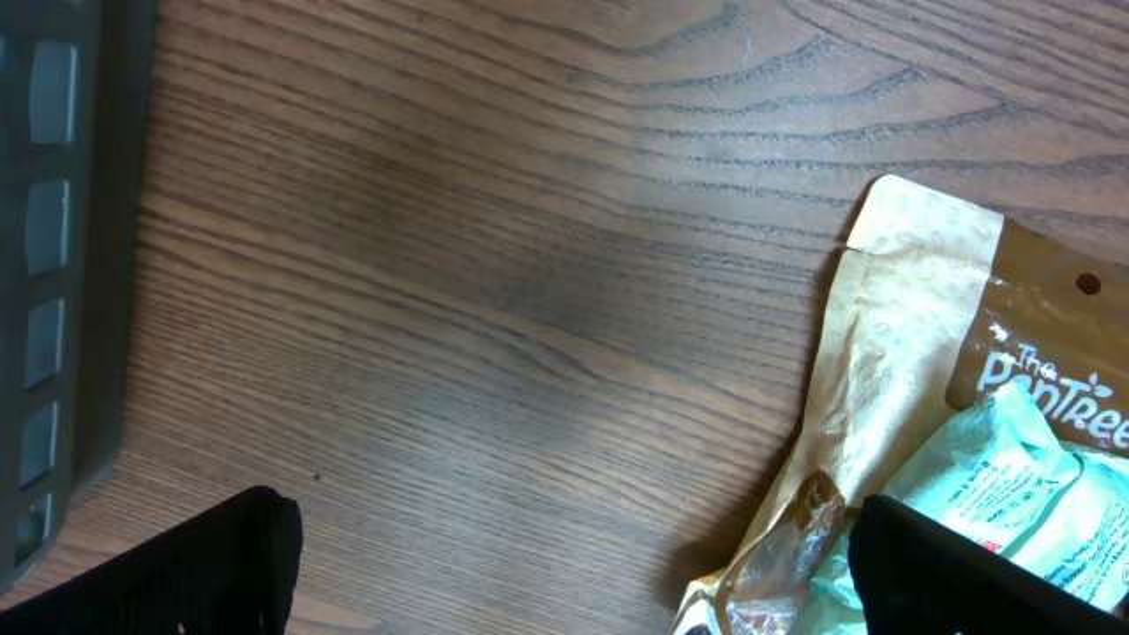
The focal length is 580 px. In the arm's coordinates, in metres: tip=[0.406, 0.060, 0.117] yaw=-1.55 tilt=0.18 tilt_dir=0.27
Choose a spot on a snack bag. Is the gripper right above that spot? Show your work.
Snack bag: at (974, 307)
Spot straight below the gripper: (579, 318)
Gap right in the picture ≈ 0.132 m
Gap up in the picture ≈ 0.011 m
Picture right, in the arm's axes = (cos(yaw), sin(yaw)) = (cos(-1.55), sin(-1.55)) = (0.021, -1.000)
Picture up, in the arm's axes = (-sin(yaw), cos(yaw)) = (1.000, 0.021)
Move = gap right × picture right + gap up × picture up = 0.132 × (0.021, -1.000) + 0.011 × (1.000, 0.021) = (0.014, -0.132) m
Goal = tip + move = (0.406, 0.060) + (0.014, -0.132) = (0.420, -0.072) m
Length of the move = √(0.014² + (-0.132)²) = 0.133 m
Lined up (within 0.02 m)? 0.133 ≥ 0.02, so no
